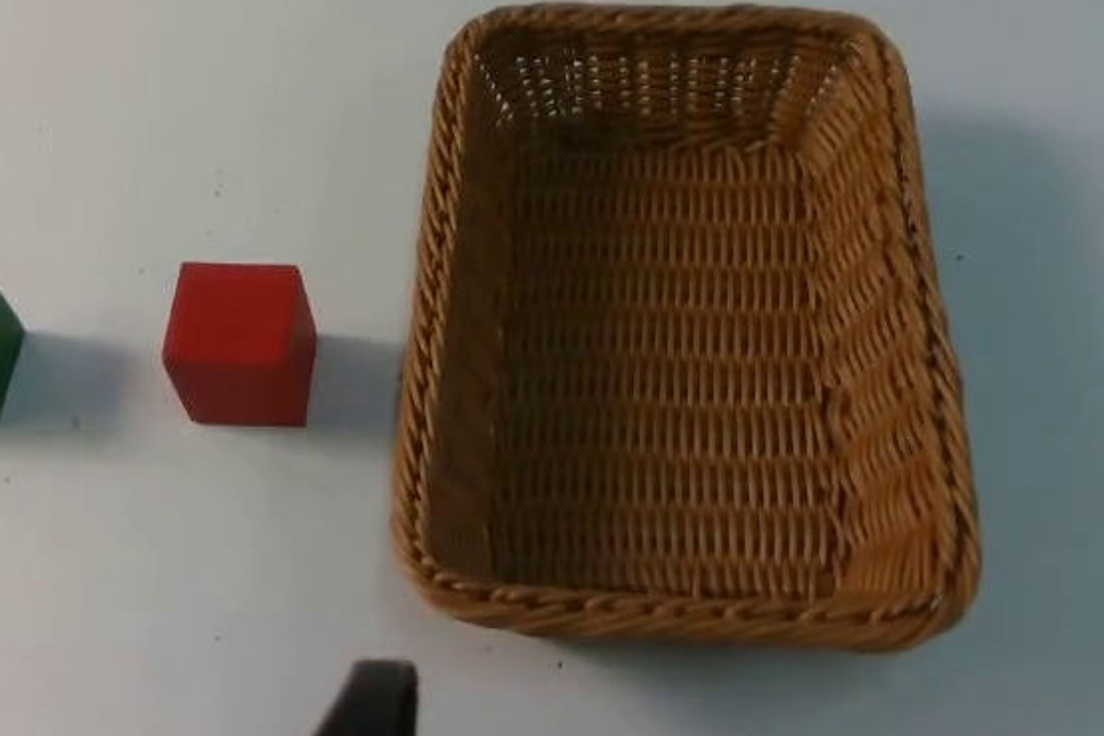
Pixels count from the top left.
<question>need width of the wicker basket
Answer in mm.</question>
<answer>Roughly 199 mm</answer>
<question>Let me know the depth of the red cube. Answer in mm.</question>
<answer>Roughly 478 mm</answer>
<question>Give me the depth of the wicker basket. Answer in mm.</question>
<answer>Roughly 516 mm</answer>
